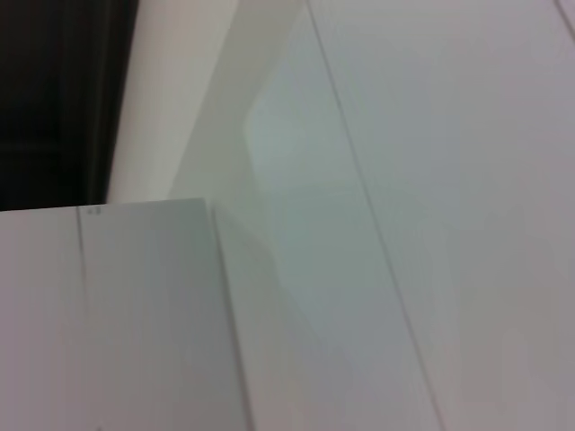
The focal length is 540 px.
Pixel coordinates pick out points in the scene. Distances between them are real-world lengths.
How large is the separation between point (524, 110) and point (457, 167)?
0.104 m

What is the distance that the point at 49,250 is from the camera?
140.6 cm

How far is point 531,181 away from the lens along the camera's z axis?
0.532 m

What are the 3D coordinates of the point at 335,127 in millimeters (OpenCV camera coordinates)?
(65, -141, 849)

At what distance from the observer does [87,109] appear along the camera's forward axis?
2913 mm

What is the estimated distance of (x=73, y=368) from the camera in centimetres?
131.2

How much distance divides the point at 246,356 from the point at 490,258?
2.813 feet

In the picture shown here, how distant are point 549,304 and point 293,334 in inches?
23.59

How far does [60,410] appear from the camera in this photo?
1272 mm

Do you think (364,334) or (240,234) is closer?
(364,334)

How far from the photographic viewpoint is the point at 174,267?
145.4 cm

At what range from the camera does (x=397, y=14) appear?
695 mm

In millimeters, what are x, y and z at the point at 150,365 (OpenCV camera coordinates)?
(-352, 366, 1347)

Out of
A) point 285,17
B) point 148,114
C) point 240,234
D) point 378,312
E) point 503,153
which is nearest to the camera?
point 503,153

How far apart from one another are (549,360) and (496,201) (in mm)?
164

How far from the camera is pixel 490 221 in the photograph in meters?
0.581

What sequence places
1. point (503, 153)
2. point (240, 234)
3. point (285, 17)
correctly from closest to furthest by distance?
point (503, 153), point (285, 17), point (240, 234)

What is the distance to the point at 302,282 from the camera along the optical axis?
3.270 ft

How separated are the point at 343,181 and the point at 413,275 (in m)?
0.204

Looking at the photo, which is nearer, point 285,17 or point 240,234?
point 285,17

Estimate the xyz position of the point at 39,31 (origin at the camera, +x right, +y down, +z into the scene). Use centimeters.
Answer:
(-130.9, -95.5, 282.6)

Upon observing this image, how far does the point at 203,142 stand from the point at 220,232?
0.254 m

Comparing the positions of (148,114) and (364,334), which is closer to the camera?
(364,334)
